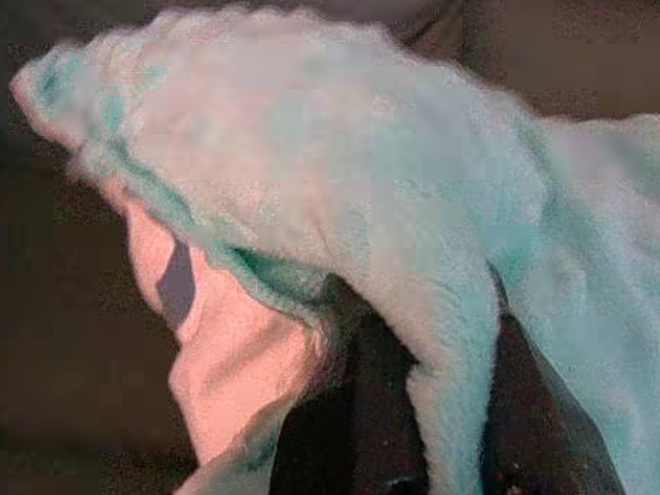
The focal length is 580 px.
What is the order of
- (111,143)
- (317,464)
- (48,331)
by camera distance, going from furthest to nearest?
(48,331) > (111,143) > (317,464)

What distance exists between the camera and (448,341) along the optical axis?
6.4 centimetres

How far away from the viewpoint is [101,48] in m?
0.162

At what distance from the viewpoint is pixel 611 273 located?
118mm

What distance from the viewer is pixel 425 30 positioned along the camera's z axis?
0.622m

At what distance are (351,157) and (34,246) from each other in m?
0.420

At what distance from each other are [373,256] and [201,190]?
0.154 ft

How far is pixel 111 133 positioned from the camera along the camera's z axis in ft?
0.457

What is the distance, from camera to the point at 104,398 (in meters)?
0.398

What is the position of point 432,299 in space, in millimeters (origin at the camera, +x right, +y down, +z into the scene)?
(12, 6, 66)

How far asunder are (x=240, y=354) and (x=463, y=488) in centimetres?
6.7

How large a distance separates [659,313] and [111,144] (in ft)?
0.417

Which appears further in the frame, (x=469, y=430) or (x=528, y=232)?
(x=528, y=232)

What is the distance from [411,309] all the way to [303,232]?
0.077ft

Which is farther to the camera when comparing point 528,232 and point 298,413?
point 528,232

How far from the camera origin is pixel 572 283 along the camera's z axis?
0.113m

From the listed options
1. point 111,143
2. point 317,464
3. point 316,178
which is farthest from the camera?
point 111,143

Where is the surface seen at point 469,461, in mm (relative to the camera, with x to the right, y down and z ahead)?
(15, 23, 60)

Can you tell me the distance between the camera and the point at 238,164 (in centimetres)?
9.8

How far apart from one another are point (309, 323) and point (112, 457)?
0.335m

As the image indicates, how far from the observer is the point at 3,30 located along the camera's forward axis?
446 mm

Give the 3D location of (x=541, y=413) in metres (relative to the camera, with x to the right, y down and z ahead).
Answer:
(0.022, 0.018, 0.059)

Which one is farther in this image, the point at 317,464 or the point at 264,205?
the point at 264,205
